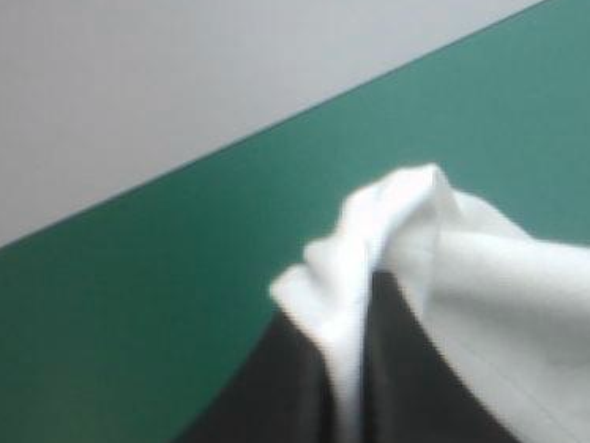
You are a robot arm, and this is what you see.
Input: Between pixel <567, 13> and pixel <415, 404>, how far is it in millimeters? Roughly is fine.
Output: 635mm
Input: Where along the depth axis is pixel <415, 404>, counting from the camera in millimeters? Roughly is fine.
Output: 83mm
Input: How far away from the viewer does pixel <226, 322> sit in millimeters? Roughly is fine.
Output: 587mm
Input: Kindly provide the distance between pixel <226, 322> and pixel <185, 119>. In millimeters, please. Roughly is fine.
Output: 200mm
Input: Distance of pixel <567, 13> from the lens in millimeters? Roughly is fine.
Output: 644mm
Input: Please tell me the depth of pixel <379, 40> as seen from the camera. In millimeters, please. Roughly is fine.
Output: 682mm
